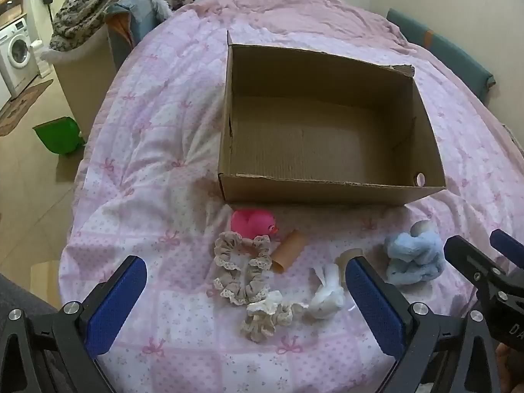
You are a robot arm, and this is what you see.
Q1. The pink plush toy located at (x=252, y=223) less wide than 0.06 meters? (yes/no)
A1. Yes.

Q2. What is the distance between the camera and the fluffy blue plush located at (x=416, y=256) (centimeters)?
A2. 19.6 centimeters.

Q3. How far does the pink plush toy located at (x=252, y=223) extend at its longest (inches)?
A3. 2.0 inches.

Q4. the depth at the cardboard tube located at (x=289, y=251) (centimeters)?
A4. 25.4 centimeters.

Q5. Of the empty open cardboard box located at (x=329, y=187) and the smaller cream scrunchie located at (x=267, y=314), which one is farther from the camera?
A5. The empty open cardboard box.

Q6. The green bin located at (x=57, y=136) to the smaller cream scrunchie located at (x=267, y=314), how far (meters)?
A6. 1.177 meters.

